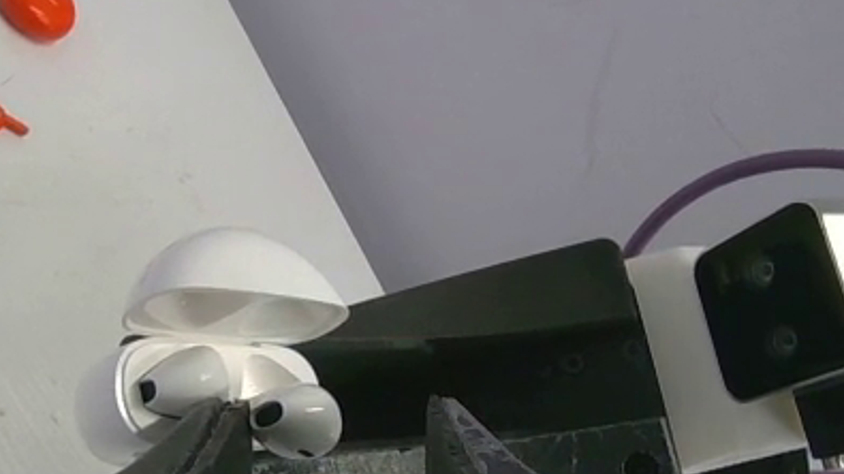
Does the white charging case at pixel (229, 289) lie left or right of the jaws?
left

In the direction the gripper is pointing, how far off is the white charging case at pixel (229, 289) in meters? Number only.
0.016

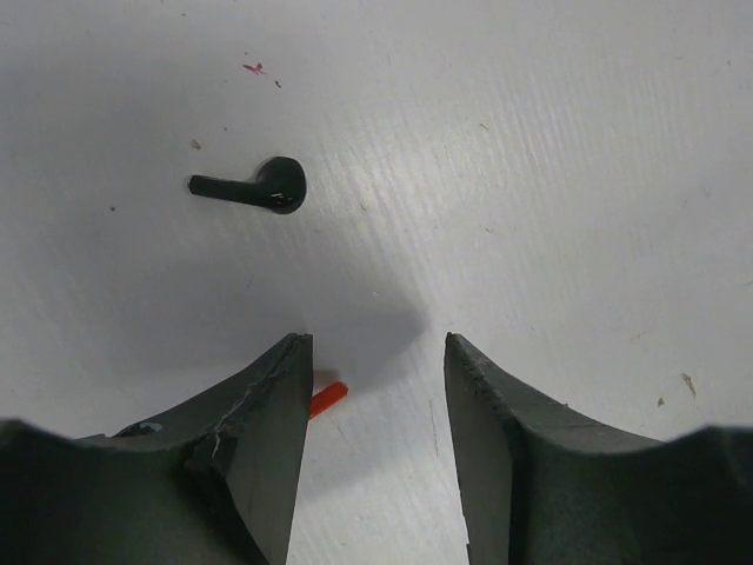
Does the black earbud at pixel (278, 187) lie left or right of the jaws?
left

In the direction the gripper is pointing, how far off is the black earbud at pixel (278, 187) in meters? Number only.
0.023

